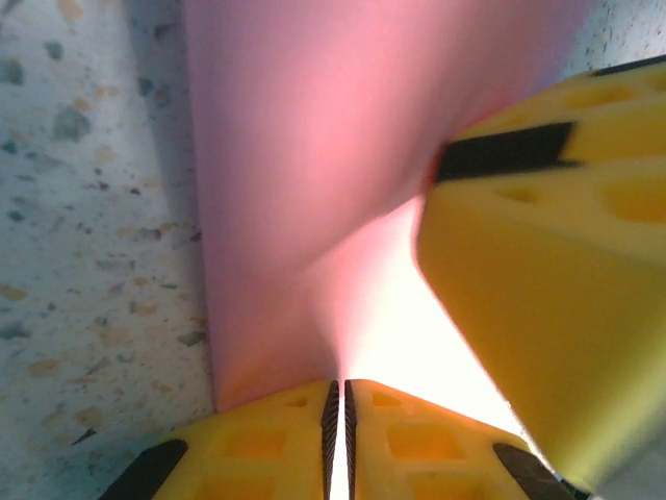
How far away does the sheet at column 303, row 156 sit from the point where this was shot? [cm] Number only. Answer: 6.5
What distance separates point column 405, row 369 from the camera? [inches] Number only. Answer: 4.3
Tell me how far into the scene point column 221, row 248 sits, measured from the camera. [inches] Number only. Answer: 2.5
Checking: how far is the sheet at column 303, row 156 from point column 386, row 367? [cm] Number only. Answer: 6.1
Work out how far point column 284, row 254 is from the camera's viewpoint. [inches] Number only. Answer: 2.7
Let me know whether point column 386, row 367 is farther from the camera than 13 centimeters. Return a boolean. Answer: false
